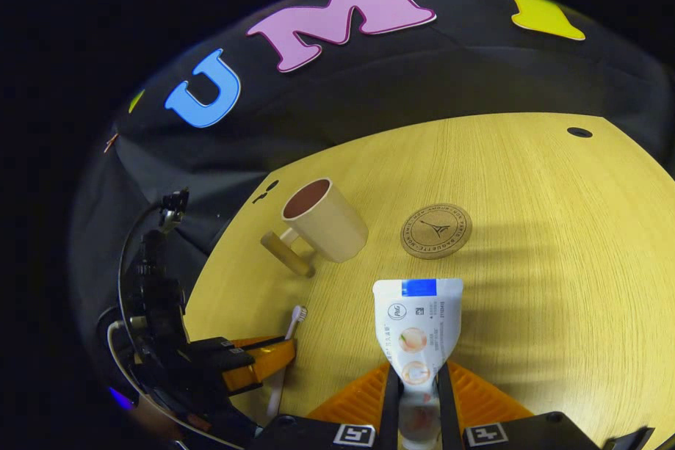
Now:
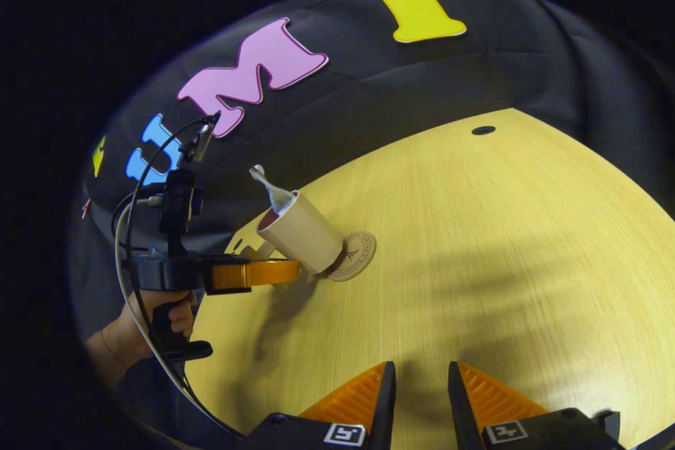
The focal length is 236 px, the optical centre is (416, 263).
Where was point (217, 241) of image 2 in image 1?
[246, 180]
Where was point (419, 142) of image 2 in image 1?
[511, 123]
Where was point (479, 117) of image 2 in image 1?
[572, 117]
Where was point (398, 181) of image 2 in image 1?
[493, 159]
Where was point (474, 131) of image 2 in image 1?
[569, 129]
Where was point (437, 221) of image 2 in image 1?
[543, 217]
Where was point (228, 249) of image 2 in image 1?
[258, 191]
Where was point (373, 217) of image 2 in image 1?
[465, 192]
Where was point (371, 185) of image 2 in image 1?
[458, 155]
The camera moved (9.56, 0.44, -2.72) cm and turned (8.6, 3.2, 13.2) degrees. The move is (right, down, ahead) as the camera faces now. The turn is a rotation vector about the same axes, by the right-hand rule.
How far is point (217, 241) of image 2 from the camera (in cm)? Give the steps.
Same point in image 1: (246, 180)
Lens distortion: too large to triangulate
Depth by eye ≈ 71.1 cm
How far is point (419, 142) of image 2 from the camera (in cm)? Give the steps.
Same point in image 1: (511, 123)
Lens distortion: too large to triangulate
Depth by eye ≈ 47.5 cm
